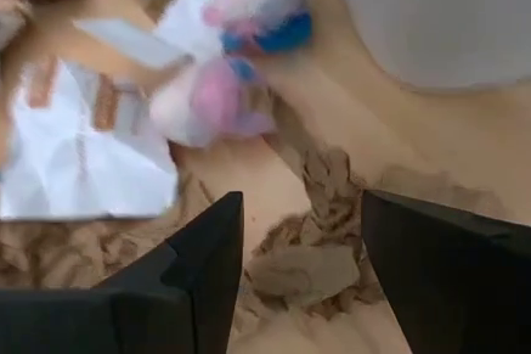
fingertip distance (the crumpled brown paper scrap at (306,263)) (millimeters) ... 50
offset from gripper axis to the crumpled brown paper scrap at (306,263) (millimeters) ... right: 5 and down: 41
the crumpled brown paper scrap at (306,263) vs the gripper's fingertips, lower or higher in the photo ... lower
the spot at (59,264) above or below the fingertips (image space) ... below
